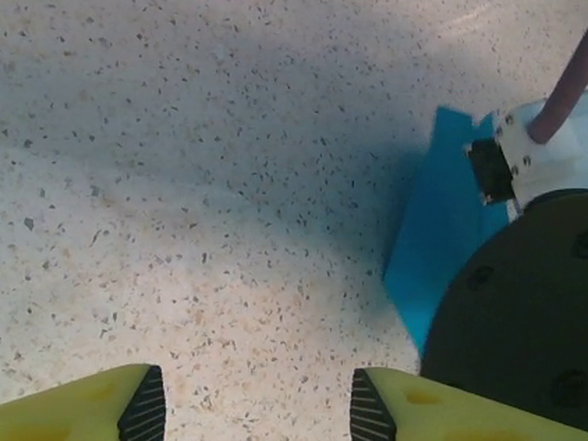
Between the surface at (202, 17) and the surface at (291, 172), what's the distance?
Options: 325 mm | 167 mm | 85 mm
85 mm
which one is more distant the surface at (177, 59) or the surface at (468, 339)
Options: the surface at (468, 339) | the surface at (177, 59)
the surface at (177, 59)
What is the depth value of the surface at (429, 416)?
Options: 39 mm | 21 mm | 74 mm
74 mm
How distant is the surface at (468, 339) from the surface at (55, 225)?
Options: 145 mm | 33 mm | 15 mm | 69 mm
145 mm
